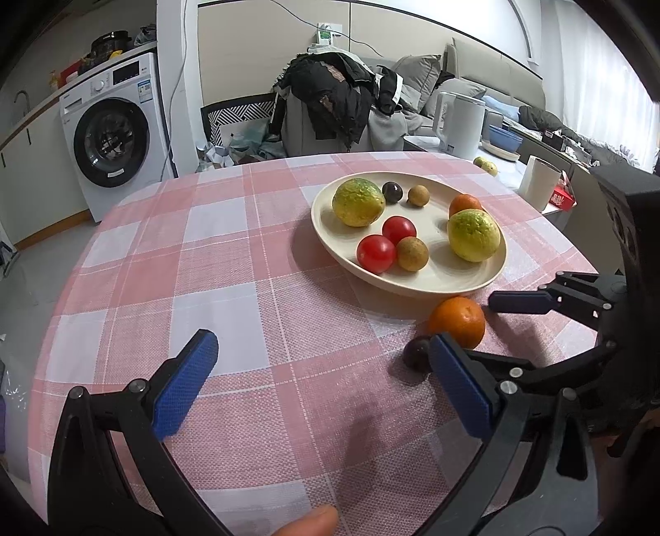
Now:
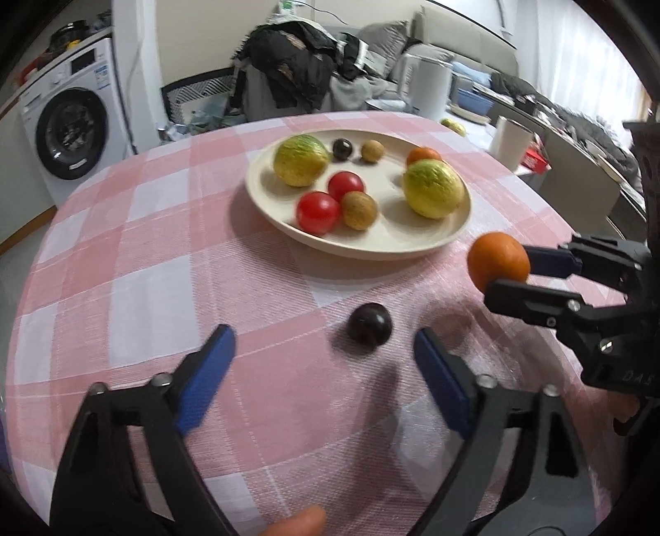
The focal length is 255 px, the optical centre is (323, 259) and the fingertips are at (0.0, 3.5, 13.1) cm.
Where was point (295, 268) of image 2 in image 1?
[356, 302]
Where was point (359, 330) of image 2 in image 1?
[412, 358]
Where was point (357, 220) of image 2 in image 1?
[411, 263]
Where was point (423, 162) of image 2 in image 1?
[467, 211]
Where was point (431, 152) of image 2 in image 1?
[472, 200]
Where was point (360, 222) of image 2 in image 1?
[413, 264]
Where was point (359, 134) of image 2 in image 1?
[406, 177]
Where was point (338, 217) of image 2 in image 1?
[394, 259]
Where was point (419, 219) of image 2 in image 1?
[461, 262]
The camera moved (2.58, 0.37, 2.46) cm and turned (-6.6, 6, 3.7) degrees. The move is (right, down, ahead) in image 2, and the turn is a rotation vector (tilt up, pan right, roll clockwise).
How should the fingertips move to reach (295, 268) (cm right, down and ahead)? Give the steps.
In image 1: (356, 302)
Lens distortion: small
With the camera's turn undone = (356, 302) rotated by (6.6, -6, -3.7) degrees = (331, 271)
Disparity in x = 331 − 295 = 36 px
Pixels from centre = 331 − 323 = 8 px
Depth = (focal length × move right − pixels from centre × move ahead) / disparity = (255 × 2.58 − 8 × 2.46) / 36 = (657.9 − 19.68) / 36 = 638.22 / 36 = 17.7 cm
Right of the camera = (x − centre x) × depth / focal length = (295 − 323) × 17.7 / 255 = -1.9 cm
Down from the camera = (y − centre y) × depth / focal length = (268 − 259) × 17.7 / 255 = 0.6 cm
Offset = (right, down, depth) − fingertips = (-1.9, 0.6, 17.7) − (0.0, 3.5, 13.1) = (-1.9, -2.9, 4.6) cm
Between the fingers? no
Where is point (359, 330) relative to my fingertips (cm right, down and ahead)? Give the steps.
In image 1: (412, 358)
Lens distortion: too large to triangulate
Estimated depth ≈ 13.3 cm
Right of the camera ≈ 2.0 cm
Down from the camera ≈ 3.9 cm
Offset = (right, down, depth) − fingertips = (2.0, 3.9, 13.3) − (0.0, 3.5, 13.1) = (2.0, 0.4, 0.2) cm
Between the fingers? yes
